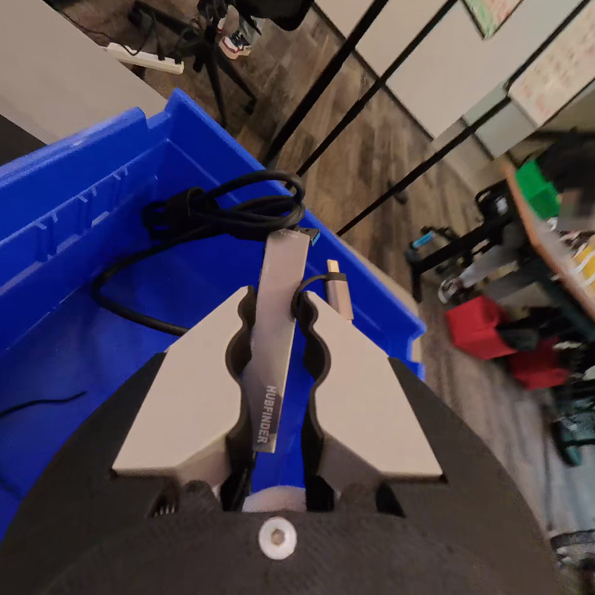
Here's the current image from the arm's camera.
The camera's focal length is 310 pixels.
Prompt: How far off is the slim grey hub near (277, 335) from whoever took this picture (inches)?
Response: 5.5in, roughly.

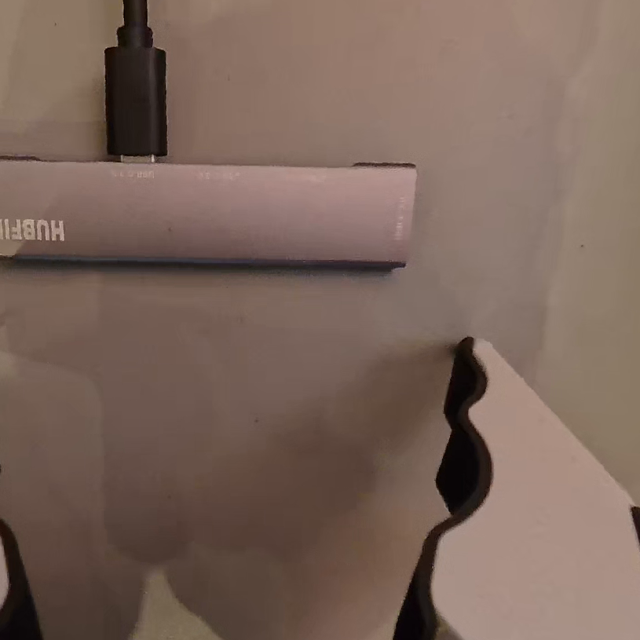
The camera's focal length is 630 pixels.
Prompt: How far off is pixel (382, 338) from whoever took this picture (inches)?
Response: 6.1in, roughly.

